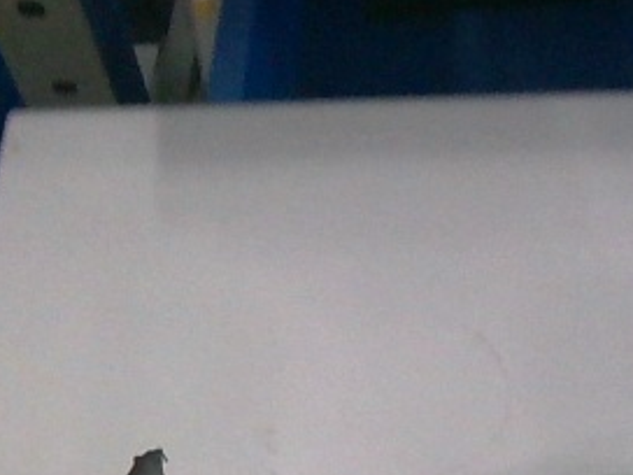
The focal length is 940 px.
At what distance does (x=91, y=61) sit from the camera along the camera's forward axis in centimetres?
48.6

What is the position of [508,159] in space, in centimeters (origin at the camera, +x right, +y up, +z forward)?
(7.0, 2.8, 34.0)

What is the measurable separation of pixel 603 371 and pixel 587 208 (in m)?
0.067

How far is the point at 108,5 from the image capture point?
1.604 ft

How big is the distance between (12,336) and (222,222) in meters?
0.076

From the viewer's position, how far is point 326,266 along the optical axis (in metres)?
0.316

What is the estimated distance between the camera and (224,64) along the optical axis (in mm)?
475

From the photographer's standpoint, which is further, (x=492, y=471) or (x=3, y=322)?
(x=3, y=322)

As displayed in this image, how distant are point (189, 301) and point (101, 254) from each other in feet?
0.122

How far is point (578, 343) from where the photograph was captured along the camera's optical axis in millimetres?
289

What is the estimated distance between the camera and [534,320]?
0.971 ft

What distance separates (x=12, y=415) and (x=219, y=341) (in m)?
0.065

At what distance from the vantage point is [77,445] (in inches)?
11.17

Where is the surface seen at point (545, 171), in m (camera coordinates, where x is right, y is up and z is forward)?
(0.082, 0.024, 0.335)

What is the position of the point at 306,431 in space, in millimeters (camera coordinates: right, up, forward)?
(-3, -58, 278)

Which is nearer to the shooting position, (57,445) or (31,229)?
(57,445)

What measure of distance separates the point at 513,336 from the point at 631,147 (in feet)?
0.316

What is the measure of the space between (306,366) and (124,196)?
97 millimetres

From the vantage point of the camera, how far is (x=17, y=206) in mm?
346

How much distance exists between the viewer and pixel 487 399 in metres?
0.279
